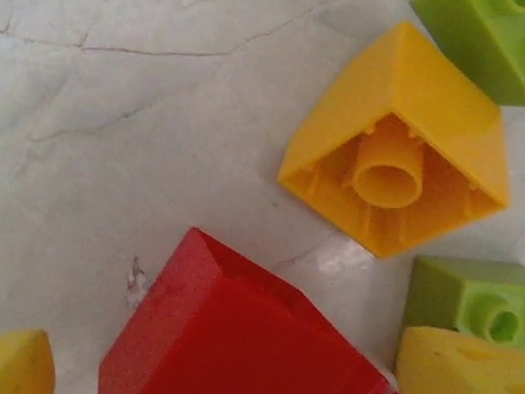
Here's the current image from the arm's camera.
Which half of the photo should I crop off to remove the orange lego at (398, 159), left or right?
right
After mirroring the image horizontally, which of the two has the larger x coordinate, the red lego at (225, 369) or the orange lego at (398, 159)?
the red lego
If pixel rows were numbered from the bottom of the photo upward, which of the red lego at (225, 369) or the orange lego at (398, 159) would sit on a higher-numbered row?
the orange lego
